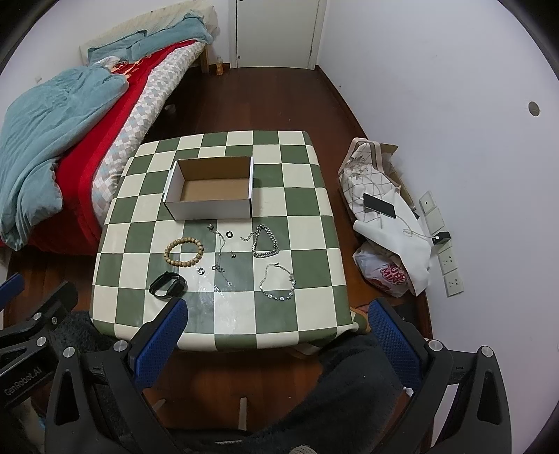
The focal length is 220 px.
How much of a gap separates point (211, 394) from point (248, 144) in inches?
33.27

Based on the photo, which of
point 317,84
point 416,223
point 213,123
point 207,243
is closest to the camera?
point 207,243

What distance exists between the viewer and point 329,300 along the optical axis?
38.2cm

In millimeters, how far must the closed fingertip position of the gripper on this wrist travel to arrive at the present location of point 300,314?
262

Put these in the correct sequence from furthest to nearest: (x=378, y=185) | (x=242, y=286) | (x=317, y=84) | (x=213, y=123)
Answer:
1. (x=317, y=84)
2. (x=213, y=123)
3. (x=378, y=185)
4. (x=242, y=286)

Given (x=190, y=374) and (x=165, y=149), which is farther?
(x=190, y=374)

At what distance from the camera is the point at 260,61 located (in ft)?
5.550

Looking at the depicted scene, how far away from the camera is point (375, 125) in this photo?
1.046 meters

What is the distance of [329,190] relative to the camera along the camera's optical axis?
3.450 ft

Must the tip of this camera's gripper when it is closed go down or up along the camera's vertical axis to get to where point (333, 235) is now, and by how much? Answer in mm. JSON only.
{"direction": "up", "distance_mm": 41}

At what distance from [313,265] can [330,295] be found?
0.068 metres

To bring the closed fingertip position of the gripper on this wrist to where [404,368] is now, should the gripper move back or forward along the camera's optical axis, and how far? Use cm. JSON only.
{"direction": "back", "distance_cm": 6.5}

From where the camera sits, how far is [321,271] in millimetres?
407

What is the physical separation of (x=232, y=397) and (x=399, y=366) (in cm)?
78.4

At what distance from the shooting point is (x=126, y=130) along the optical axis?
557mm

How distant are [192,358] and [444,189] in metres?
1.143

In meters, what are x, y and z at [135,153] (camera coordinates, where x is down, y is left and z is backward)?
(-0.258, 0.440, -0.518)

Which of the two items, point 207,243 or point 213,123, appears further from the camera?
point 213,123

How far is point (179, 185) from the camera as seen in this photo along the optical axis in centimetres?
44.4

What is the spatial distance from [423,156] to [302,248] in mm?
736

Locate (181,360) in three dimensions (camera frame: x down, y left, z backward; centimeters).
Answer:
(45.8, 36.0, -65.2)

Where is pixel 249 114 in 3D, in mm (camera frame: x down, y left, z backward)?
(-845, 199, -1304)

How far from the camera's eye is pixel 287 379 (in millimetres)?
659

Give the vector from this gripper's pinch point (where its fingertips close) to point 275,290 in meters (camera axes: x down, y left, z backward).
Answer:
(0.060, 0.007, -0.255)

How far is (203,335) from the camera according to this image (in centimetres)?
33.6

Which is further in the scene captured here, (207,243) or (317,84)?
(317,84)

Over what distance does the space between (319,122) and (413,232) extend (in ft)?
3.342
